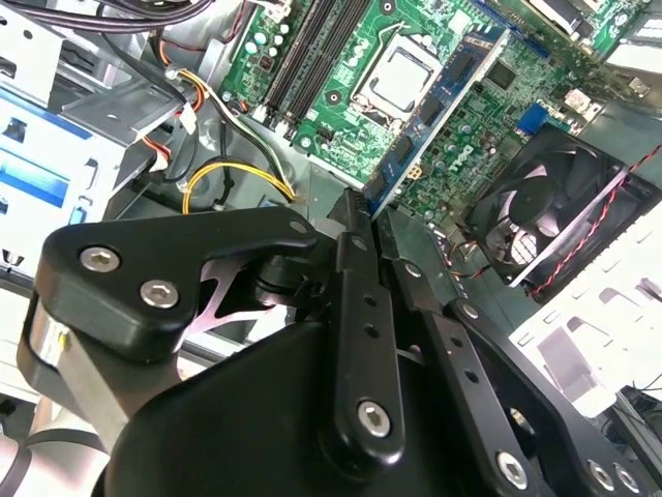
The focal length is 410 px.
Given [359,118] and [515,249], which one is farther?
[359,118]

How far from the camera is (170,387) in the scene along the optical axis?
0.066 meters

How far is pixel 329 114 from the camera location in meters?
0.334

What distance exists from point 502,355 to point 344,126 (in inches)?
10.64

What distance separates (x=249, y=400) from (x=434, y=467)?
33mm

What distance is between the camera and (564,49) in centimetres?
26.5

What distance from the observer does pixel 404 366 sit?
0.288 ft

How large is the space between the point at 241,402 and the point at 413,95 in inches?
11.98

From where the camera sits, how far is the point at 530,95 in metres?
0.329

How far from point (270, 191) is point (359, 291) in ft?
0.976

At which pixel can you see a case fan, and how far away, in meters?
(548, 207), 0.254 meters

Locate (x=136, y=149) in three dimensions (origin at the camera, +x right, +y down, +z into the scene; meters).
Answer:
(-0.138, -0.069, 0.289)

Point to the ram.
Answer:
(445, 104)

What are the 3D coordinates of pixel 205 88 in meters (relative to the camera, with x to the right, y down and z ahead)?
(-0.095, -0.120, 0.310)

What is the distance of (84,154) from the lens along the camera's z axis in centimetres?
19.3

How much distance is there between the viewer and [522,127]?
1.112 ft

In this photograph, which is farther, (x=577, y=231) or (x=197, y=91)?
(x=197, y=91)

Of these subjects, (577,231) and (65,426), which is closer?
(577,231)

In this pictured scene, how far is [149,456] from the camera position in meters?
0.052
